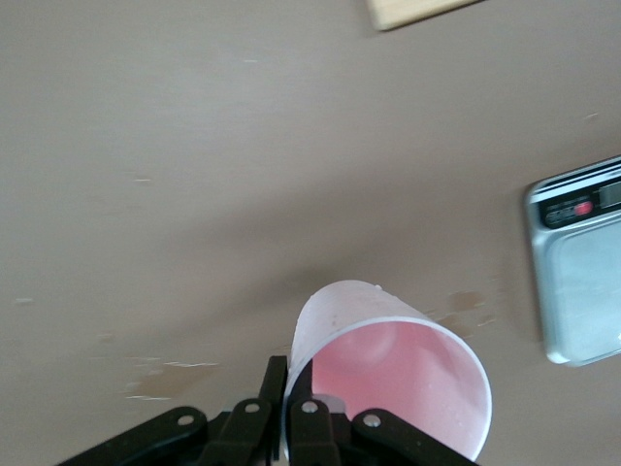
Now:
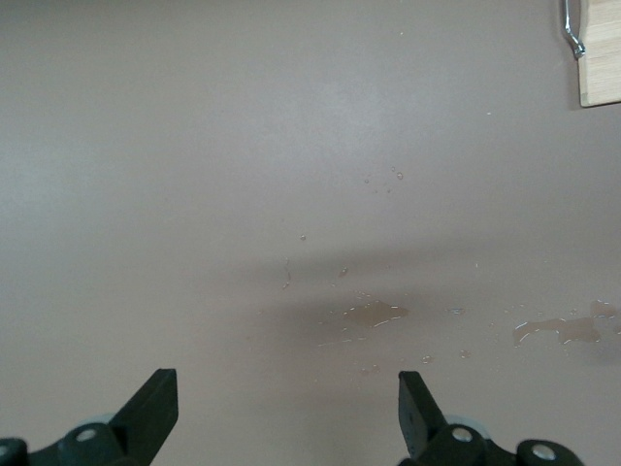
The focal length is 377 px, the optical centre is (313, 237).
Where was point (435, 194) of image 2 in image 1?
[207, 197]
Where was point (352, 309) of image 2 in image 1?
[139, 381]
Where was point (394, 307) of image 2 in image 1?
[198, 364]
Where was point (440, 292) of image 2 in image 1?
[254, 329]
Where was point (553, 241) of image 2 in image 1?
[387, 227]
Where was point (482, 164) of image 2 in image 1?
[263, 139]
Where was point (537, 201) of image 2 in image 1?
[352, 177]
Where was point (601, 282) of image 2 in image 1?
[456, 267]
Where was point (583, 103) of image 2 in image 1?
[376, 25]
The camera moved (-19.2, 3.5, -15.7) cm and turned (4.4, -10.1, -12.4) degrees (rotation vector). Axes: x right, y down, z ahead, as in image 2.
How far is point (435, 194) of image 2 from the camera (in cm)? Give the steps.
Same point in image 1: (207, 197)
Lens distortion: small
With the camera's turn undone = (207, 197) rotated by (-4.4, 10.1, 12.4) degrees = (283, 213)
Parallax in x = 283 - 435 = -152 px
Pixels from centre = 283 - 313 = -30 px
Depth = (focal length * move right - pixels from centre * move ahead) / parallax = (377 * (-19.2) - (-30) * (-15.7)) / (-152) = (-7238.4 - 471) / (-152) = -7709.4 / (-152) = 50.7 cm
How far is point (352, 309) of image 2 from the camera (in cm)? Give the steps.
Same point in image 1: (139, 381)
Lens distortion: small
With the camera's turn undone = (139, 381) rotated by (-4.4, 10.1, 12.4) degrees = (182, 371)
Parallax in x = 182 - 352 = -170 px
Pixels from centre = 182 - 313 = -131 px
Depth = (focal length * move right - pixels from centre * move ahead) / parallax = (377 * (-19.2) - (-131) * (-15.7)) / (-170) = (-7238.4 - 2056.7) / (-170) = -9295.1 / (-170) = 54.7 cm
